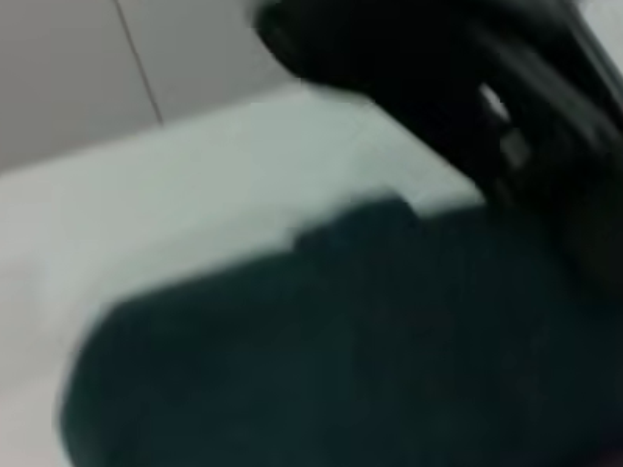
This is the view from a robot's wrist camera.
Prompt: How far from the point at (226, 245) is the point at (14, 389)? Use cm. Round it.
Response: 14 cm

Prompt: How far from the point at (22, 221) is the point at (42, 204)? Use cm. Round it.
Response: 2 cm

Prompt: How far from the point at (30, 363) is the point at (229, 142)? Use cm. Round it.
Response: 23 cm

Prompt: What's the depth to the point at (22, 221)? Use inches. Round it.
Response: 24 in

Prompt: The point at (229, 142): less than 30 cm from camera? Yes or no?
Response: No

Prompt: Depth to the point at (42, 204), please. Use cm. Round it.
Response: 63 cm

